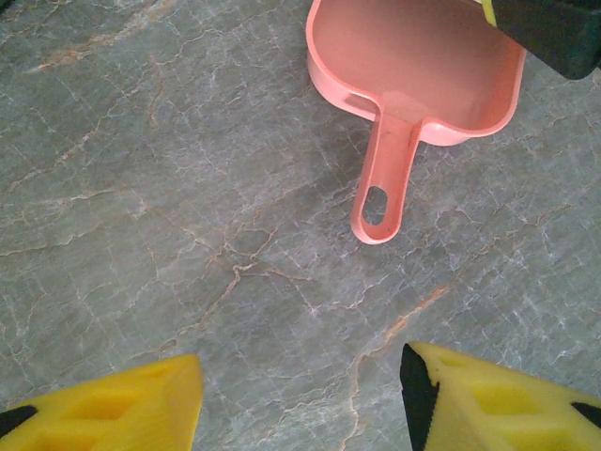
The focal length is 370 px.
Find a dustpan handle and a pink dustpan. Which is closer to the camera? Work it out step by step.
Dustpan handle: at (395, 136), depth ≈ 21.5 cm
Pink dustpan: at (423, 68), depth ≈ 24.7 cm
Compare the depths: 21.5 < 24.7
Closer: dustpan handle
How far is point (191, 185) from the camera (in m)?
0.22
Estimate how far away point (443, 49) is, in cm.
25.0
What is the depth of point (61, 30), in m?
0.22
